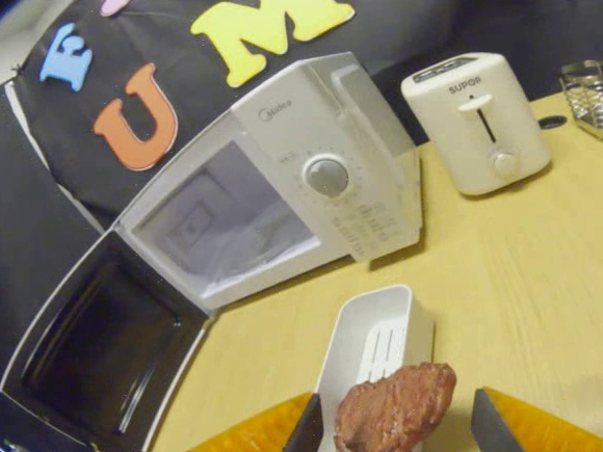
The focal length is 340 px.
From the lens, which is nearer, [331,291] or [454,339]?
[454,339]

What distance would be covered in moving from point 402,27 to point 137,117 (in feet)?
2.501

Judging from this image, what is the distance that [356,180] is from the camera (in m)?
0.304

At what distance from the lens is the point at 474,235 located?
29.7 centimetres

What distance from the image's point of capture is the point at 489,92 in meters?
0.272

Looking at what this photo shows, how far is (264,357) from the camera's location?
0.352m

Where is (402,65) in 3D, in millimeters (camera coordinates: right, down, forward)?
(197, -412, 639)

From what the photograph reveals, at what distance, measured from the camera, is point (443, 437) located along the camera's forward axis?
15.0 cm

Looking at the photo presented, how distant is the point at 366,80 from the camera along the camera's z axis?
0.458 m

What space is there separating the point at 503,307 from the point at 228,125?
0.321 meters

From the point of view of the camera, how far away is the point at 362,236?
0.339 metres

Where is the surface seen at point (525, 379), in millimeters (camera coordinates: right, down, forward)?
(131, 104, 146)

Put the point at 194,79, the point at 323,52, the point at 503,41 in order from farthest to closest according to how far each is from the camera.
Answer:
the point at 194,79 → the point at 323,52 → the point at 503,41

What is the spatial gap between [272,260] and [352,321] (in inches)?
8.94

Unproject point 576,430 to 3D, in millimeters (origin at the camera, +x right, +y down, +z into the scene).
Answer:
(90, 79, 63)

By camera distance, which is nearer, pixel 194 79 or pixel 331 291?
pixel 331 291

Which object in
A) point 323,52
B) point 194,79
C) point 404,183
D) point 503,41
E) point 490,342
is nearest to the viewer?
point 490,342

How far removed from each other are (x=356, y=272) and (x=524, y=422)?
30.1cm

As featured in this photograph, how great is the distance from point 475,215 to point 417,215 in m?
0.065

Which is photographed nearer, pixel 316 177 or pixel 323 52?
pixel 316 177

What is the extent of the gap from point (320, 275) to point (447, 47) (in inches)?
23.97

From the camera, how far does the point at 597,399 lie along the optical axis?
0.101 meters

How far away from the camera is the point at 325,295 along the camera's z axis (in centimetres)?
38.0
